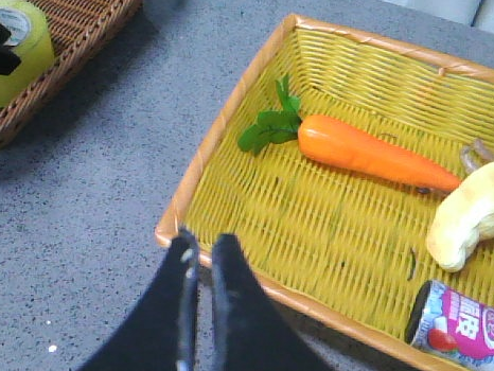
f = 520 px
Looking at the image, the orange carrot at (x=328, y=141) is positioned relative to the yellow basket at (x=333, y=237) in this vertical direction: up.
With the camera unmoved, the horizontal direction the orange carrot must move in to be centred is left.
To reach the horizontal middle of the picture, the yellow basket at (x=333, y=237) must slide left.
